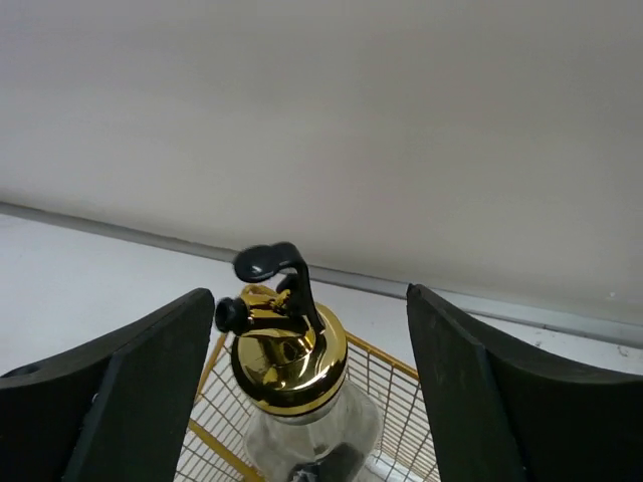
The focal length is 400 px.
the depth at the gold-capped bottle at (289,362) (centimetres)?
Answer: About 10.8 centimetres.
which of the spot at (181,409) and the spot at (201,134) does the camera see from farther away
Answer: The spot at (201,134).
The spot at (392,97) or the spot at (597,269), farther from camera?
Answer: The spot at (597,269).
The spot at (39,230) — depth (centimetres)?
Answer: About 59.9 centimetres.
Depth comparison between the spot at (199,191) and the spot at (594,71): which is farther?
Answer: The spot at (199,191).
